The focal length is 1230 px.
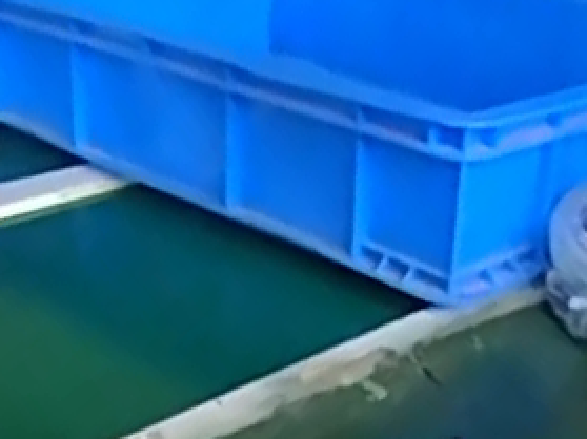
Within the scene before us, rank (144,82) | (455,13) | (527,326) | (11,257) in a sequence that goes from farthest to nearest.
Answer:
1. (455,13)
2. (11,257)
3. (144,82)
4. (527,326)

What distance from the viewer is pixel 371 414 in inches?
24.10

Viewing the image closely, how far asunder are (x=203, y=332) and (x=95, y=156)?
182 mm

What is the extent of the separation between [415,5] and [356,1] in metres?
0.076

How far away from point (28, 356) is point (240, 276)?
0.259 meters

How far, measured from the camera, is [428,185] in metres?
0.713

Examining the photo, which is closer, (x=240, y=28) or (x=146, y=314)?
(x=146, y=314)

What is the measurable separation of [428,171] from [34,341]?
1.429 feet

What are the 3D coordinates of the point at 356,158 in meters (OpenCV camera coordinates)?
(0.038, -0.037, 0.749)

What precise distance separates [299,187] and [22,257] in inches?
12.57

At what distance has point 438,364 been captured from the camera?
2.141 feet

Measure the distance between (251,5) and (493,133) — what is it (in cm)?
67.0

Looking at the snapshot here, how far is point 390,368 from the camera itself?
63.8 cm

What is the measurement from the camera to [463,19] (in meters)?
1.169

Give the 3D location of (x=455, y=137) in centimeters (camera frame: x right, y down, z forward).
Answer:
(9.0, -4.6, 68.6)

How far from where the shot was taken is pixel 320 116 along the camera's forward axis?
2.437ft

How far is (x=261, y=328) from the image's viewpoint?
841 mm

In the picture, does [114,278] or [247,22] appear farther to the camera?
[247,22]

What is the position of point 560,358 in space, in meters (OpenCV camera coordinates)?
(0.152, 0.079, 0.701)

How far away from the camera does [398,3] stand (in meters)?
1.215

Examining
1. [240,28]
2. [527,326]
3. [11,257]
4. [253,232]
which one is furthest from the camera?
[240,28]

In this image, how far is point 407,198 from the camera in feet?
2.395

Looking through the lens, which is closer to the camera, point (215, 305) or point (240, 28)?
point (215, 305)
